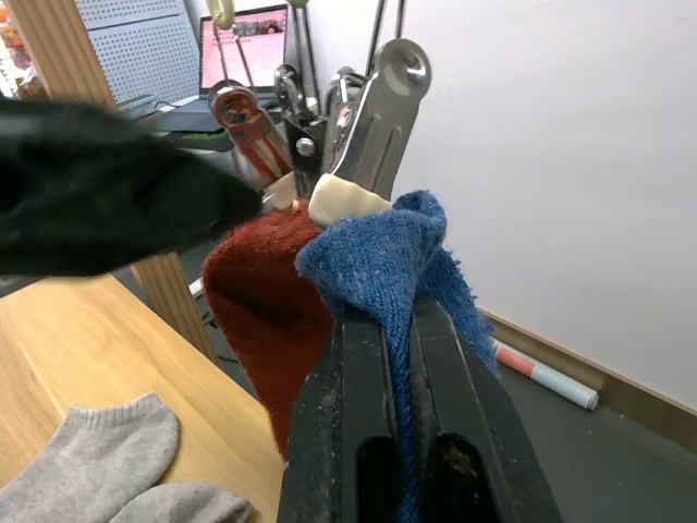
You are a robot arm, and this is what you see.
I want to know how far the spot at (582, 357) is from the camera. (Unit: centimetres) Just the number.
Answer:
96.2
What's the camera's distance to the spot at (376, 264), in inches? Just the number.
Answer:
3.3
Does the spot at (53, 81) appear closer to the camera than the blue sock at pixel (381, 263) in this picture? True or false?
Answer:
False.
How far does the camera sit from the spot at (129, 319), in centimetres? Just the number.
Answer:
39.5
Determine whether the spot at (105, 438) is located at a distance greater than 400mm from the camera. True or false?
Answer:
False.
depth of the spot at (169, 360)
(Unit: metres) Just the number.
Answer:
0.344
